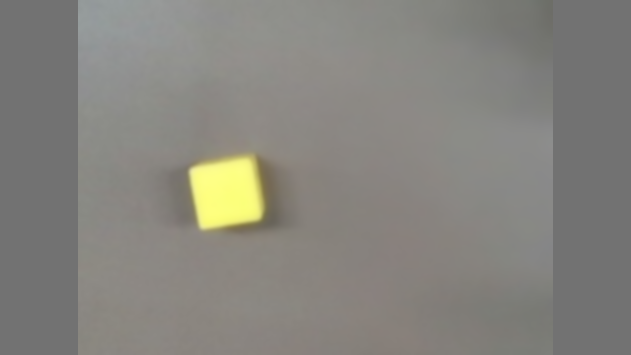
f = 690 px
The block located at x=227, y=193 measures 0.054 metres across.
